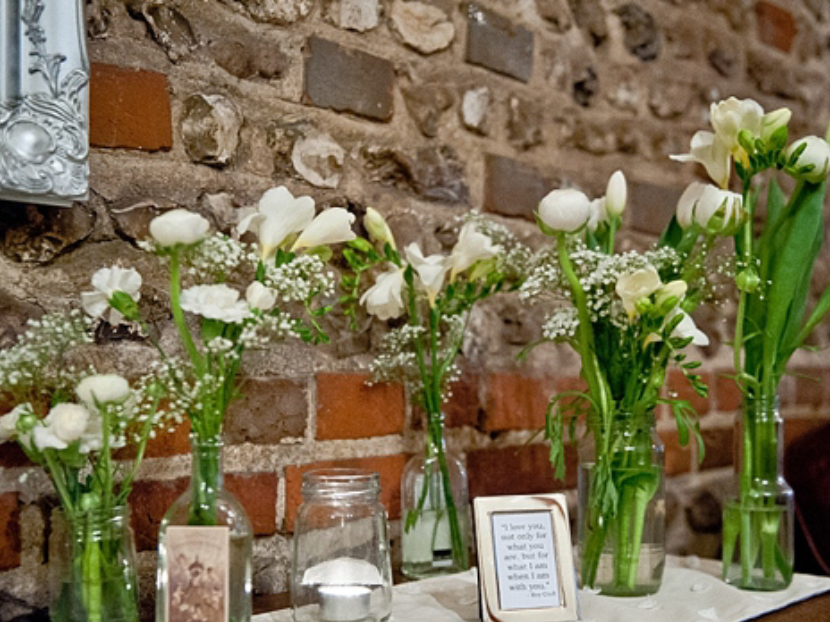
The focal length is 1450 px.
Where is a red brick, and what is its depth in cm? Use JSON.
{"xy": [362, 463], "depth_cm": 125.0}
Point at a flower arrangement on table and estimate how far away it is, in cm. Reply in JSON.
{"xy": [780, 292], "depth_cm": 119.5}
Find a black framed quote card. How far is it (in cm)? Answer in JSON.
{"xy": [525, 562], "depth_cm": 106.1}
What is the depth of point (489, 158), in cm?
137.6
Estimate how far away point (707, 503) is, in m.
1.61
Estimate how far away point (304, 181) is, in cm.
121.8
